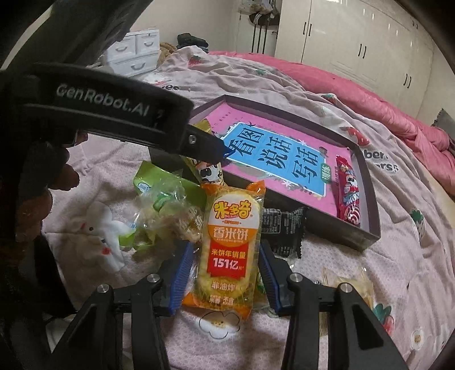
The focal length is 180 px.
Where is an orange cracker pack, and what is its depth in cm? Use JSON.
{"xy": [225, 281], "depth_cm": 10.3}
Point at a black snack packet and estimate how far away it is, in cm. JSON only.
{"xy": [283, 229], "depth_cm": 14.2}
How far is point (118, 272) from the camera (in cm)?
13.0
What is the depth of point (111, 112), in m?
0.043
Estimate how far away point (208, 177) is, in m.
0.146
